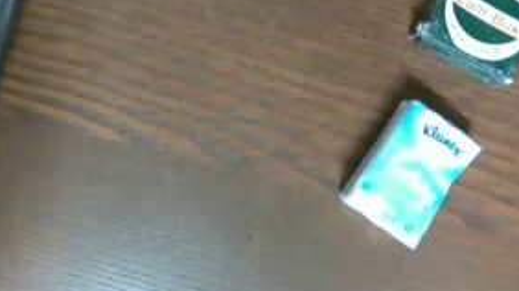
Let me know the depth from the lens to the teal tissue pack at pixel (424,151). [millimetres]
It's roughly 348 millimetres from the lens.
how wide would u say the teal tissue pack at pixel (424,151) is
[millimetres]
Probably around 49 millimetres.
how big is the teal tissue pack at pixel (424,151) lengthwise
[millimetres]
Probably 74 millimetres.
